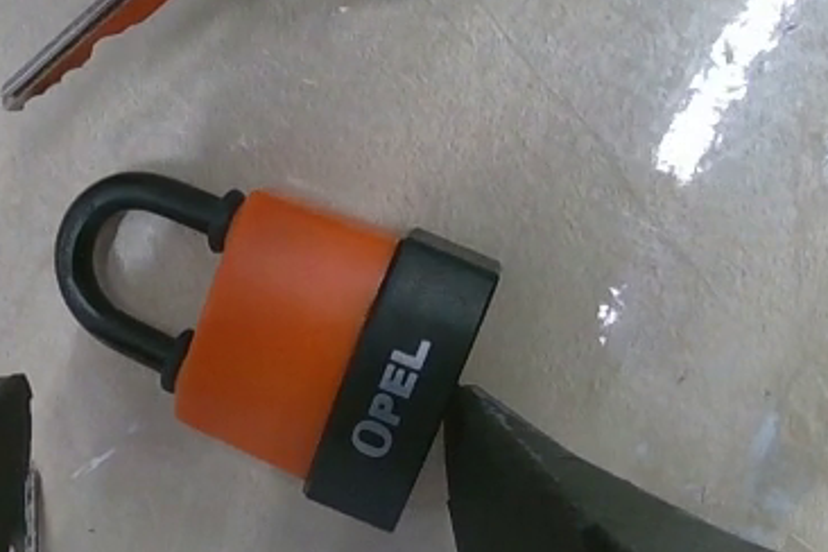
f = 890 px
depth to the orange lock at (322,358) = 13.4 cm.
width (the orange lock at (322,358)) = 4.1 cm.
